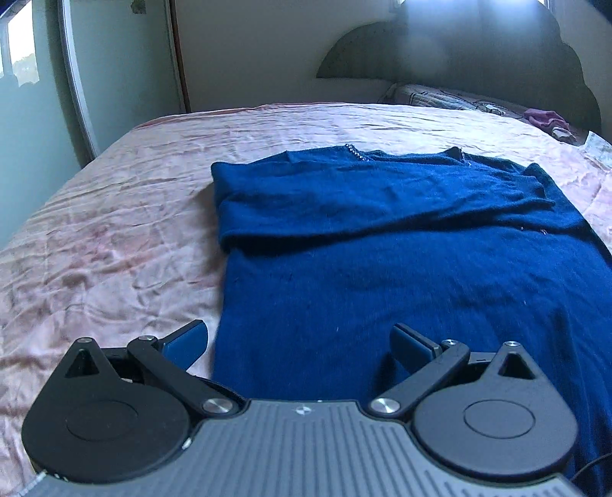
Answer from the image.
If I'm looking through this camera, how far away is pixel (x=396, y=101)? -> 110.9 cm
If I drew a straight line from pixel (x=422, y=202) to pixel (x=396, y=101), how long would it be? -> 111.7 cm
So how far away from us is pixel (x=422, y=202) in this picture? -> 25.3 cm
Find the depth of pixel (x=99, y=238). -> 25.3 cm
